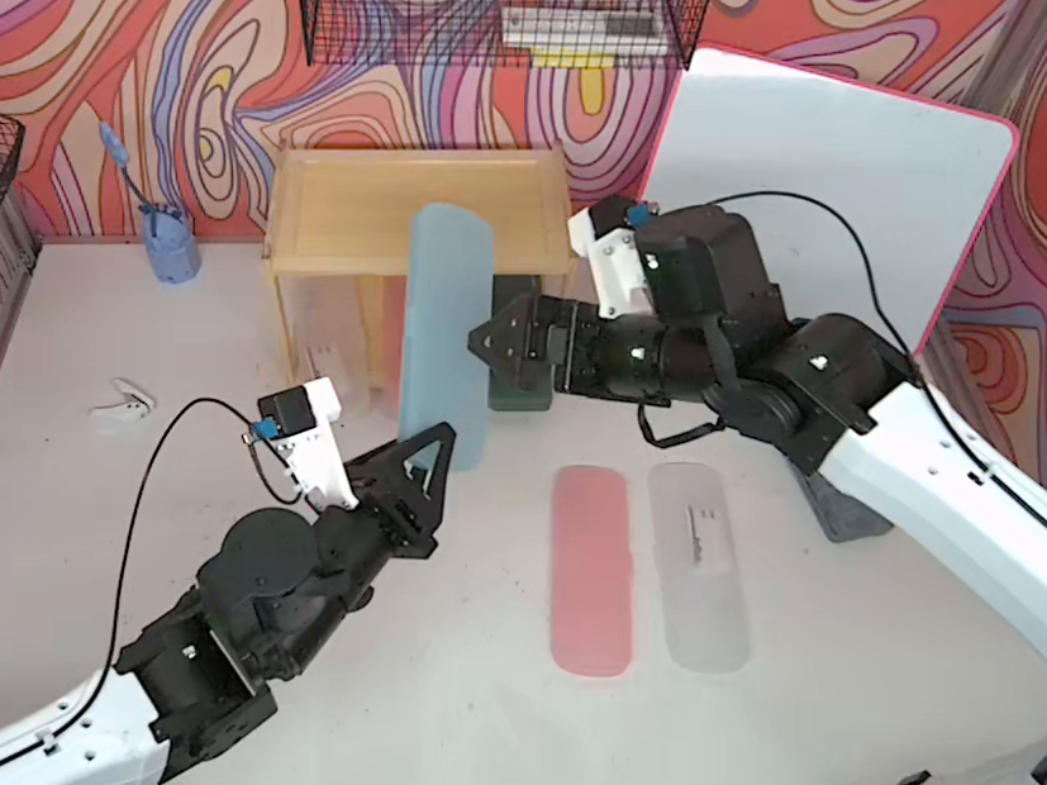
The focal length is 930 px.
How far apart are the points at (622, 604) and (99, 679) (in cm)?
53.5
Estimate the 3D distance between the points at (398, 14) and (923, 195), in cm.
58.9
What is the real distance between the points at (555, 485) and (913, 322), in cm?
43.1
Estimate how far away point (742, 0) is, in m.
1.018
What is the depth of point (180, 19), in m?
1.030
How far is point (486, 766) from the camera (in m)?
0.826
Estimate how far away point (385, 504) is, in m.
0.612
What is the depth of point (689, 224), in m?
0.561
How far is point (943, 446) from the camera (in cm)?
48.3
